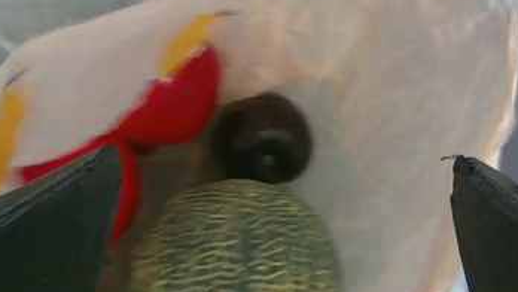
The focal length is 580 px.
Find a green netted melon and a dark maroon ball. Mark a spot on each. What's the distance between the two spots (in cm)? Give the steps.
Green netted melon: pixel (231, 282), depth ≈ 27.7 cm
Dark maroon ball: pixel (262, 137), depth ≈ 35.4 cm
Difference in the image plane ≈ 6.4 cm
Depth difference = 35.4 - 27.7 = 7.7 cm
Total distance = √(difference in the image plane² + depth difference²) = √(6.4² + 7.7²) = 10.0 cm
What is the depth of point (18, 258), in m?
0.10
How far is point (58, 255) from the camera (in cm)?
11.4
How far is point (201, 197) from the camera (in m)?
0.31
